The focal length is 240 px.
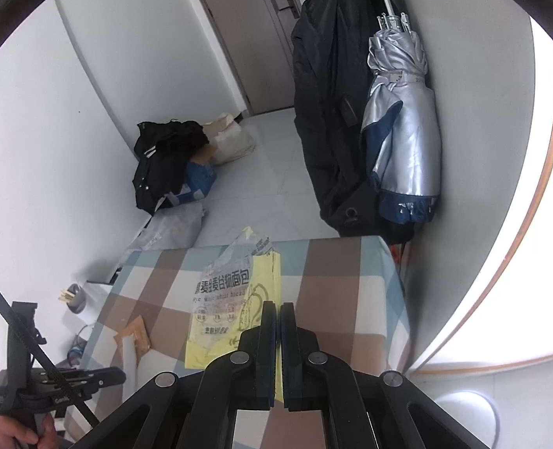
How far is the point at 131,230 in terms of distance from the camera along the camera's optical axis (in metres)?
1.168

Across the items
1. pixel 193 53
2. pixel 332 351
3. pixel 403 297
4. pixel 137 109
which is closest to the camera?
pixel 332 351

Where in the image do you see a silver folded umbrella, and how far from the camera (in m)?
[401,132], 0.187 m

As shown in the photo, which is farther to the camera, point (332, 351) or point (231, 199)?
point (231, 199)

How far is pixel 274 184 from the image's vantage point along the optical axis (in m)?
1.237

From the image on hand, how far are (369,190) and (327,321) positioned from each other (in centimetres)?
16.8

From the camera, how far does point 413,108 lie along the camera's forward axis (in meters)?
0.175

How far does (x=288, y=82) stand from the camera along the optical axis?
2039 mm

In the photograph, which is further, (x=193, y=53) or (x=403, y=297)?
(x=193, y=53)

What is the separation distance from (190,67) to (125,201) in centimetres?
126.5

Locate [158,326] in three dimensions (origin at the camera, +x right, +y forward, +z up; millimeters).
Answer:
(-159, 275, -134)

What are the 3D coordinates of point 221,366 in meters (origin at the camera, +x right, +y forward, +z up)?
(-0.018, 0.067, -0.046)

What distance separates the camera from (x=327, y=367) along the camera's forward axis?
6.6 centimetres

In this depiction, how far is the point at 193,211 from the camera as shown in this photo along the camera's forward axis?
3.725ft

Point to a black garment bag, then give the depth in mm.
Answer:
(331,112), 259 mm

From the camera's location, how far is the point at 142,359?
244 mm

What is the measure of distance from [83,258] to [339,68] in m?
1.240

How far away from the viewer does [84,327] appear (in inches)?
29.79

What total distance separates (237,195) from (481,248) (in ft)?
3.971
